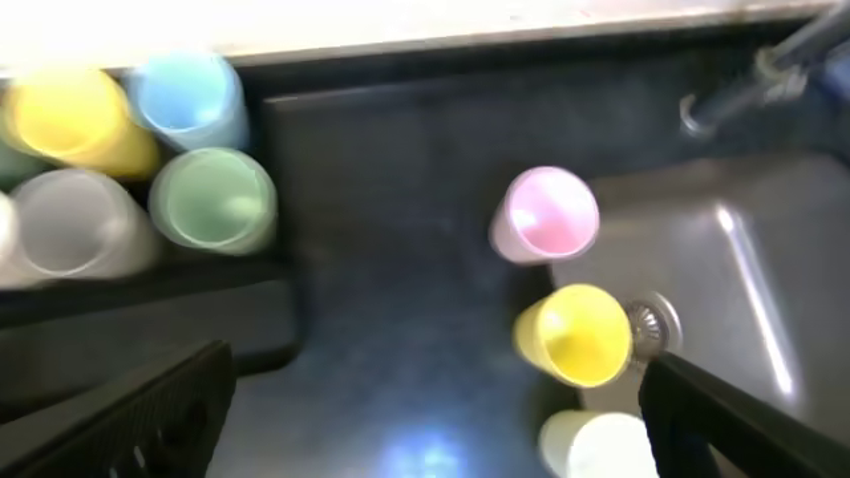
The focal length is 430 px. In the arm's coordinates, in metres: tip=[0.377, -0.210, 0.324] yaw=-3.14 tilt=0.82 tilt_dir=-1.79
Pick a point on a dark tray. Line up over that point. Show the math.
Dark tray: at (146, 319)
Where the gripper would land: (355, 387)
Error right in the picture ≈ -0.181 m
Error up in the picture ≈ 0.049 m
Picture right, in the arm's axes = (cos(yaw), sin(yaw)) = (cos(-3.14), sin(-3.14)) = (-1.000, -0.002)
Picture up, in the arm's axes = (-sin(yaw), cos(yaw)) = (0.002, -1.000)
Move = error right × picture right + error up × picture up = -0.181 × (-1.000, -0.002) + 0.049 × (0.002, -1.000) = (0.181, -0.049) m
Target = tip + move = (0.377, -0.210) + (0.181, -0.049) = (0.558, -0.259) m
Length of the move = √(0.181² + (-0.049)²) = 0.188 m
Lined up to begin with (within 0.02 m)? 0.188 ≥ 0.02, so no
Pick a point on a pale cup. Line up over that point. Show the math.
Pale cup: at (73, 227)
Where the gripper would land: (355, 387)
Error right in the picture ≈ -0.221 m
Error up in the picture ≈ 0.106 m
Picture right, in the arm's axes = (cos(yaw), sin(yaw)) = (cos(-3.14), sin(-3.14)) = (-1.000, -0.002)
Picture up, in the arm's axes = (-sin(yaw), cos(yaw)) = (0.002, -1.000)
Move = error right × picture right + error up × picture up = -0.221 × (-1.000, -0.002) + 0.106 × (0.002, -1.000) = (0.221, -0.106) m
Target = tip + move = (0.377, -0.210) + (0.221, -0.106) = (0.598, -0.316) m
Length of the move = √(0.221² + (-0.106)²) = 0.245 m
Lined up to begin with (within 0.02 m)? 0.245 ≥ 0.02, so no
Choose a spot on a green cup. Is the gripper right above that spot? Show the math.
Green cup: at (213, 199)
Where the gripper would land: (355, 387)
Error right in the picture ≈ -0.124 m
Error up in the picture ≈ 0.136 m
Picture right, in the arm's axes = (cos(yaw), sin(yaw)) = (cos(-3.14), sin(-3.14)) = (-1.000, -0.002)
Picture up, in the arm's axes = (-sin(yaw), cos(yaw)) = (0.002, -1.000)
Move = error right × picture right + error up × picture up = -0.124 × (-1.000, -0.002) + 0.136 × (0.002, -1.000) = (0.124, -0.136) m
Target = tip + move = (0.377, -0.210) + (0.124, -0.136) = (0.501, -0.346) m
Length of the move = √(0.124² + (-0.136)²) = 0.184 m
Lined up (within 0.02 m)? 0.184 ≥ 0.02, so no
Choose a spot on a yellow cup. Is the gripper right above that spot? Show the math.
Yellow cup: at (67, 120)
Where the gripper would land: (355, 387)
Error right in the picture ≈ -0.234 m
Error up in the picture ≈ 0.183 m
Picture right, in the arm's axes = (cos(yaw), sin(yaw)) = (cos(-3.14), sin(-3.14)) = (-1.000, -0.002)
Picture up, in the arm's axes = (-sin(yaw), cos(yaw)) = (0.002, -1.000)
Move = error right × picture right + error up × picture up = -0.234 × (-1.000, -0.002) + 0.183 × (0.002, -1.000) = (0.234, -0.183) m
Target = tip + move = (0.377, -0.210) + (0.234, -0.183) = (0.611, -0.393) m
Length of the move = √(0.234² + (-0.183)²) = 0.297 m
Lined up (within 0.02 m)? 0.297 ≥ 0.02, so no
